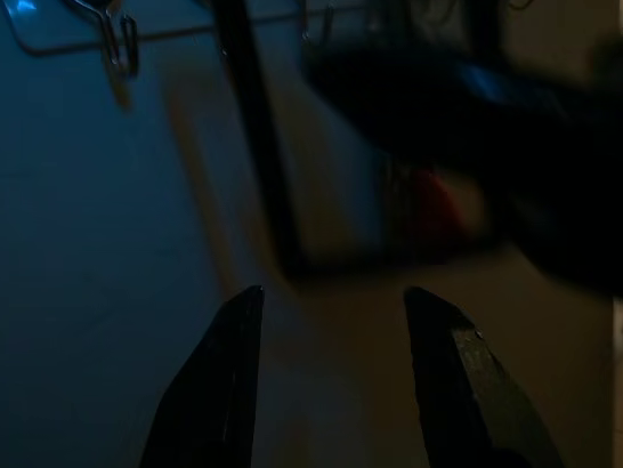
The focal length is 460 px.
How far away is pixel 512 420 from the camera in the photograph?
0.067 meters

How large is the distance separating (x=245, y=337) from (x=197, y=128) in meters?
0.117

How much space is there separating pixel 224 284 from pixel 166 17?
0.349 feet

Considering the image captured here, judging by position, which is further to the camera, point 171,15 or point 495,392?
point 171,15

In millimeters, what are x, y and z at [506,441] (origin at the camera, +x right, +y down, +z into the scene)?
(28, 30, 65)

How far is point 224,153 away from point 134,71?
0.045 metres

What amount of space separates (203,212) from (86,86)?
62 mm

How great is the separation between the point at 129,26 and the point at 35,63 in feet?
0.111

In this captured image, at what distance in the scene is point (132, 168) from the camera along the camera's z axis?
0.169 meters

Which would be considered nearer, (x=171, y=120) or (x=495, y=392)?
(x=495, y=392)

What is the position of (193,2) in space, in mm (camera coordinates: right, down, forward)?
(-45, -87, 173)

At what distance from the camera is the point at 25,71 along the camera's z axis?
14.5 cm

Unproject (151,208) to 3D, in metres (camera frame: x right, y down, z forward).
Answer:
(-0.062, -0.010, 0.175)

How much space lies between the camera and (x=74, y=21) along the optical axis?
0.495 ft

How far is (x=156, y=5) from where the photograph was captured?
165 millimetres

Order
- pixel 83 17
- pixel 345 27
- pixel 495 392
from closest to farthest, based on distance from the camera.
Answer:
pixel 495 392 → pixel 83 17 → pixel 345 27

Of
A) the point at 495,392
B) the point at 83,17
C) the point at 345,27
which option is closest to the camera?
the point at 495,392

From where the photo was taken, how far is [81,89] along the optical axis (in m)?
0.155

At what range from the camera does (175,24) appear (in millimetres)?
170

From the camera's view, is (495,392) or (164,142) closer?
(495,392)

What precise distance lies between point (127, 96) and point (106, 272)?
6.5 centimetres

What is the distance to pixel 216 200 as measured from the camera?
19.0 centimetres

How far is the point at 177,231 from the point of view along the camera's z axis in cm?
18.2
